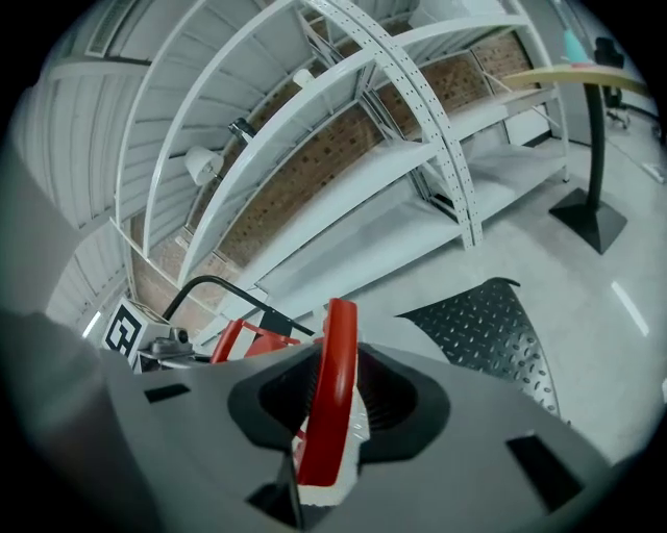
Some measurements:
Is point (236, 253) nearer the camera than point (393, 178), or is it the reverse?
Point (393, 178)
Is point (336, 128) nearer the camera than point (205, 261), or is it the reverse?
Point (336, 128)
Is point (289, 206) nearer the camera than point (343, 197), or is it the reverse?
Point (343, 197)
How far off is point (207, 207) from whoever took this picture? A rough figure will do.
Approximately 62 cm
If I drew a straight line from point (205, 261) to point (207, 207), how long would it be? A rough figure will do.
Approximately 156 cm
